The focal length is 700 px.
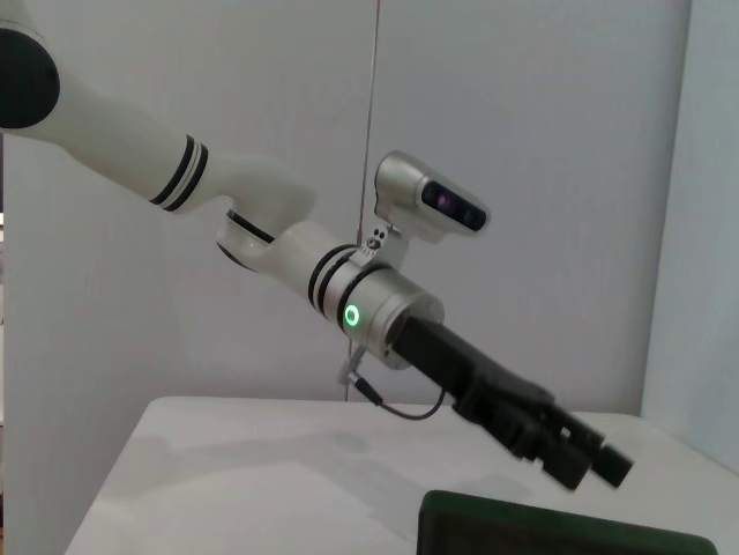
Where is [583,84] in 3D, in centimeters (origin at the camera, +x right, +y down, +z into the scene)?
(22.2, -20.9, 75.8)

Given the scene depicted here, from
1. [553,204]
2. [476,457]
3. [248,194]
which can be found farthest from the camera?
[553,204]

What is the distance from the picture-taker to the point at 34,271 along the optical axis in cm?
70.5

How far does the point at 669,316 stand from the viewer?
0.776 meters

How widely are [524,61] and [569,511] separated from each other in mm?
453

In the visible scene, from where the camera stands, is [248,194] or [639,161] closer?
[248,194]

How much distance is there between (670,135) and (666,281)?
0.161m

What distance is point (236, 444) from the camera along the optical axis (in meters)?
0.628

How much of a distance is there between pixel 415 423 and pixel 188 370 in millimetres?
247

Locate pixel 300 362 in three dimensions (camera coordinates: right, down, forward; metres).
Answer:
(-0.084, 0.091, 0.766)

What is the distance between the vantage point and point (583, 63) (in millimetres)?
754

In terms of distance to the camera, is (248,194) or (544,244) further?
(544,244)

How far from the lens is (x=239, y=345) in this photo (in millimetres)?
751

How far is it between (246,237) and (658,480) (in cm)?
43.5

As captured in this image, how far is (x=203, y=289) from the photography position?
2.410 feet

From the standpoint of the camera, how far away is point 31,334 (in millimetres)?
714

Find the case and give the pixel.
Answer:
(566, 531)

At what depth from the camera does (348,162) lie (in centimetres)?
73.5
